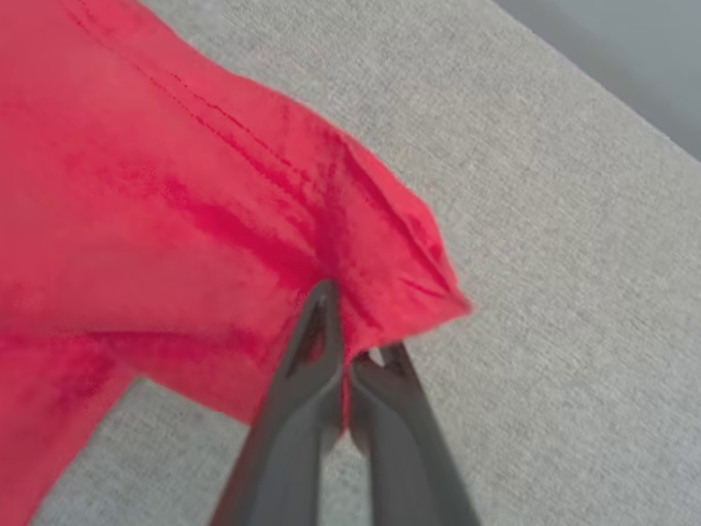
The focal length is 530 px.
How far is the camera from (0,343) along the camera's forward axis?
6.08 inches

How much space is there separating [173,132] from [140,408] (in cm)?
8.8

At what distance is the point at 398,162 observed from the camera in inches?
7.95

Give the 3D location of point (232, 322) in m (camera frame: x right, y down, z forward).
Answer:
(-0.035, 0.017, 0.153)

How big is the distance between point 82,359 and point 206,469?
0.172 feet

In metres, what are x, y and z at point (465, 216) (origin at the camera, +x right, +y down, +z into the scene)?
(0.044, -0.018, 0.207)

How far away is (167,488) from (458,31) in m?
0.209

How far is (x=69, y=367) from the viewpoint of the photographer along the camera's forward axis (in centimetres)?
15.9

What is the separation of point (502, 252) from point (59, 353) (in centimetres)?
16.0

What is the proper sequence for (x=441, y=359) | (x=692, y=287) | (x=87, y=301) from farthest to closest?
1. (x=692, y=287)
2. (x=441, y=359)
3. (x=87, y=301)

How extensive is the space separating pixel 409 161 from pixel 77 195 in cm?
11.7

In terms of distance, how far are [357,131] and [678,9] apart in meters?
0.304

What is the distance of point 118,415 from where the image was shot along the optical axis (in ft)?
0.536

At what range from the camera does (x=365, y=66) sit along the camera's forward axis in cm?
20.7

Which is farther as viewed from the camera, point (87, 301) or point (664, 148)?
point (664, 148)

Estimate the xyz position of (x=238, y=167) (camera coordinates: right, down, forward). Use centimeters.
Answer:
(-3.5, -3.0, 16.3)

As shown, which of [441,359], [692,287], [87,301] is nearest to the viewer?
[87,301]

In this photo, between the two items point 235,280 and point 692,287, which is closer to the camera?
point 235,280

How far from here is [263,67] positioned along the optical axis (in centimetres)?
19.3

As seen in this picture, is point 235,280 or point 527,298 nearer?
point 235,280

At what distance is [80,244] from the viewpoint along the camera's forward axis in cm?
15.6

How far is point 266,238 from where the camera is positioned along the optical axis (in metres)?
0.159

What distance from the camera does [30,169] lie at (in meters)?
0.157
